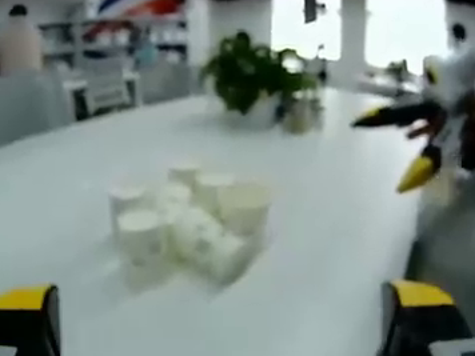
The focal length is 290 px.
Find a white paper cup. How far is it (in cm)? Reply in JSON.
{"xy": [140, 228], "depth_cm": 30.0}
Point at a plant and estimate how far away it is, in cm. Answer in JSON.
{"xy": [247, 71], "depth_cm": 80.7}
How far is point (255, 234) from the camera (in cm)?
36.3
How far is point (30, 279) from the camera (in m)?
0.313
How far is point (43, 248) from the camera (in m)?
0.376
